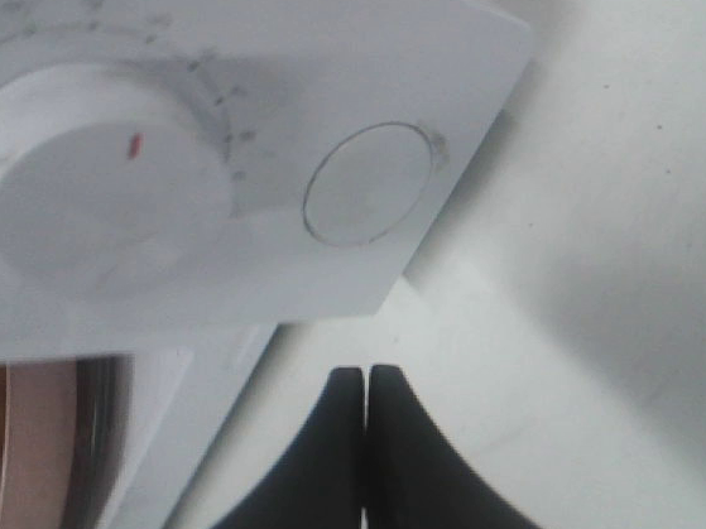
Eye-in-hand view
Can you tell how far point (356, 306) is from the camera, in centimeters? 17.9 centimeters.
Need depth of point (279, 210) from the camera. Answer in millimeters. I'd say 136 millimeters.
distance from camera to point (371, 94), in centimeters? Around 12.7 centimeters.
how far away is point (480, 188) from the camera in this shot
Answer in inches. Its depth is about 7.1 inches.
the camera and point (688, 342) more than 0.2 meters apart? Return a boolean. false
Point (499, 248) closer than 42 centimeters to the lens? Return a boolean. true
